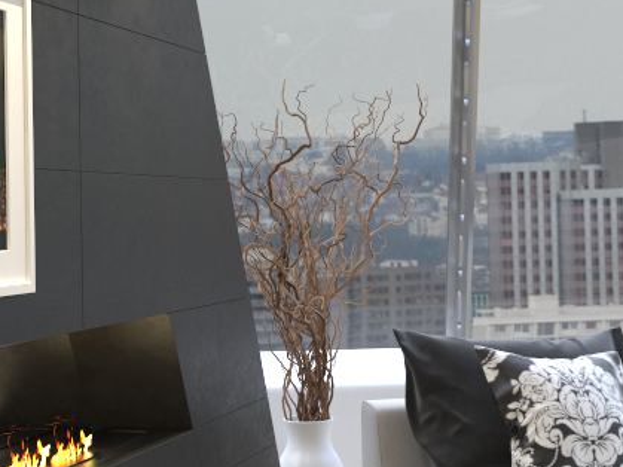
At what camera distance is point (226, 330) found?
473 cm

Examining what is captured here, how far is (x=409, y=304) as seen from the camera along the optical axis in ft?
22.7

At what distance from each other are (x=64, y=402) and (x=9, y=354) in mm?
406

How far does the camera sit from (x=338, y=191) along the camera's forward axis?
639 cm

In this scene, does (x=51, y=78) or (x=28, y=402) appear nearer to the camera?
(x=51, y=78)

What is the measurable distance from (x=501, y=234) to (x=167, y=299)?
9.81ft

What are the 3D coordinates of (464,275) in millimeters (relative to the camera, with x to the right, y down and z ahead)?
(767, 211, 6632)

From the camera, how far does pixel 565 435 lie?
191 inches

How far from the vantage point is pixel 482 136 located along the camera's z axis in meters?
6.65

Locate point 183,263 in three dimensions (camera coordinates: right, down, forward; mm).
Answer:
(-421, 99, 4342)

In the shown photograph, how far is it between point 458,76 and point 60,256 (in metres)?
3.44

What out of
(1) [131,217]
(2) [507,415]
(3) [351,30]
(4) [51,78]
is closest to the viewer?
(4) [51,78]

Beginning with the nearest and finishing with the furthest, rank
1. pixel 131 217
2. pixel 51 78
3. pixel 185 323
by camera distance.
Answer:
pixel 51 78
pixel 131 217
pixel 185 323

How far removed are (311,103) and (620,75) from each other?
1.56 metres

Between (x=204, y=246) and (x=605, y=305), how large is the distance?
3119 millimetres

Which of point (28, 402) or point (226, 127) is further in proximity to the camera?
point (226, 127)

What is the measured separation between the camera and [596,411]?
16.1ft

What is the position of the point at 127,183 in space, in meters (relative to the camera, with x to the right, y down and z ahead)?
(-0.55, -0.15, 3.92)

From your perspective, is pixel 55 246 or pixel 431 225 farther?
pixel 431 225

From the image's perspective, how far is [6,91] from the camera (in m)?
3.21

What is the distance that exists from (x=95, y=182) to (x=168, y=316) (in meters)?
0.67

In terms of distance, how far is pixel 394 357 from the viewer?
266 inches

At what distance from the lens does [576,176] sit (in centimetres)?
675
